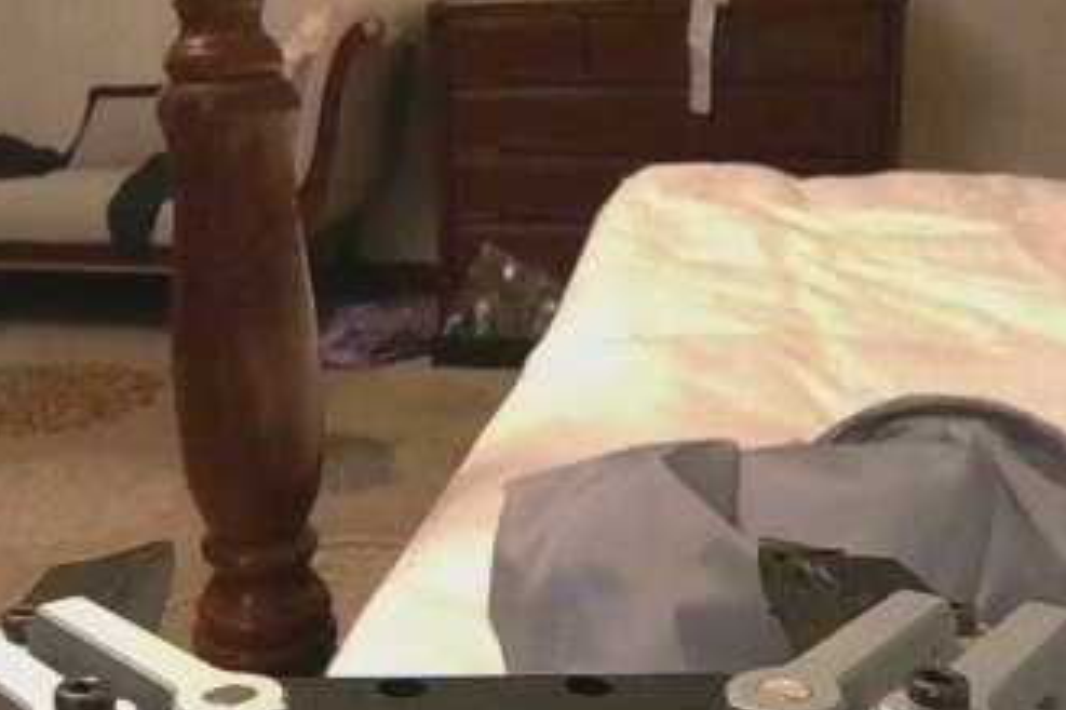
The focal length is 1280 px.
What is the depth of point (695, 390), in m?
0.817
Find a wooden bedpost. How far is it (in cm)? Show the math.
Location: (247, 387)
Edge pixels: (166, 79), (279, 70)
Apparent size = sqrt((279 - 166)^2 + (79 - 70)^2) = 113 px
True size: about 7.0 cm
Depth = focal length * true size / apparent size = 1280 * 7.0 / 113 = 79.3 cm
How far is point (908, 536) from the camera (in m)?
0.398
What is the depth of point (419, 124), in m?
3.867
